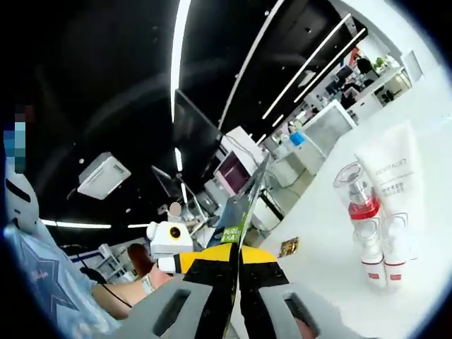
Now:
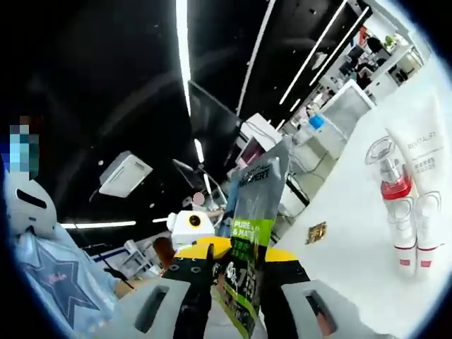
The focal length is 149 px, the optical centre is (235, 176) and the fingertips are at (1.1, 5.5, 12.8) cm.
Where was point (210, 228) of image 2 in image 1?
[189, 240]
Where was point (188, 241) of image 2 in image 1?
[167, 251]
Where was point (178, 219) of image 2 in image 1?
[158, 229]
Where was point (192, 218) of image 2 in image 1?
[172, 230]
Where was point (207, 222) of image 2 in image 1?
[187, 235]
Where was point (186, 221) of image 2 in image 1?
[166, 232]
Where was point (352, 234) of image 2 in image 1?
[325, 250]
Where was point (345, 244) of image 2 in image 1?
[317, 258]
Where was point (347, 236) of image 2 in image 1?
[320, 251]
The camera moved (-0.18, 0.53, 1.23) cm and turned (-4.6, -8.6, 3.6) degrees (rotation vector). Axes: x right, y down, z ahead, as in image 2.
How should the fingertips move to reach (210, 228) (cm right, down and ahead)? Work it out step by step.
Same point in image 1: (189, 240)
Lens distortion: small
Without the rotation = (189, 240) rotated by (4.6, 8.6, -3.6) degrees = (217, 226)
Parallax in x = 217 - 210 = 7 px, too small to triangulate
Estimated depth ≈ 25.4 cm
Right of the camera ≈ -4.5 cm
Down from the camera ≈ 9.3 cm
Offset = (right, down, depth) - fingertips = (-4.5, 9.3, 25.4) - (1.1, 5.5, 12.8) = (-5.6, 3.8, 12.6) cm
Between the fingers? no
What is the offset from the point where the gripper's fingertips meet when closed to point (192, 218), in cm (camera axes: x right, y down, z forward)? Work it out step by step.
Same point in image 1: (172, 230)
Lens distortion: too large to triangulate
Estimated depth ≈ 24.9 cm
Right of the camera ≈ -7.7 cm
Down from the camera ≈ 7.4 cm
Offset = (right, down, depth) - fingertips = (-7.7, 7.4, 24.9) - (1.1, 5.5, 12.8) = (-8.8, 1.9, 12.1) cm
Between the fingers? no
